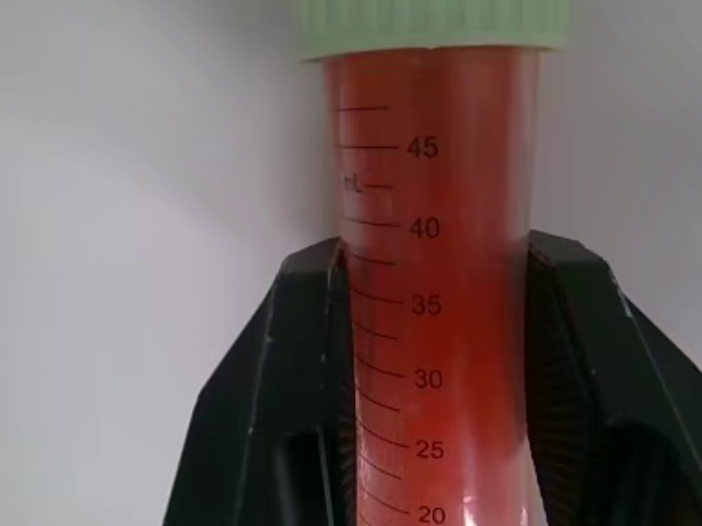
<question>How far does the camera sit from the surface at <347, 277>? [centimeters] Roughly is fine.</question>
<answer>9 cm</answer>
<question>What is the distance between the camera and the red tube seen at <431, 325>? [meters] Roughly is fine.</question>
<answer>0.09 m</answer>
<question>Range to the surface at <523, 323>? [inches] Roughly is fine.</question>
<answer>4 in</answer>
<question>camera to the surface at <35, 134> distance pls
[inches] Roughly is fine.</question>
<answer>4 in</answer>
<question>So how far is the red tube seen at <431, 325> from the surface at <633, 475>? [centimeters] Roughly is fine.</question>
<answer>3 cm</answer>
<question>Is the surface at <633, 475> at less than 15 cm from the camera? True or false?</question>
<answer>true</answer>
